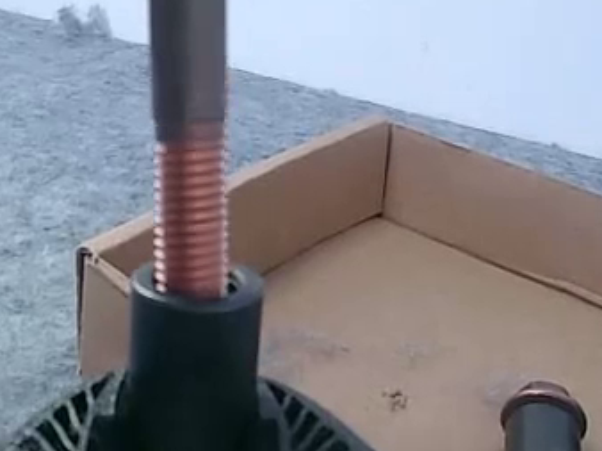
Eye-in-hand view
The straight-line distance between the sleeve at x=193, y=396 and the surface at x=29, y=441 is 2.1cm.
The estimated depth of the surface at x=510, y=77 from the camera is 41.6cm.
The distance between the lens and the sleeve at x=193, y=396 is 10.5cm.
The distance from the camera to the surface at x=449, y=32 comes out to 42.0cm.
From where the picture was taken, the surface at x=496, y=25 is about 41.0cm away.
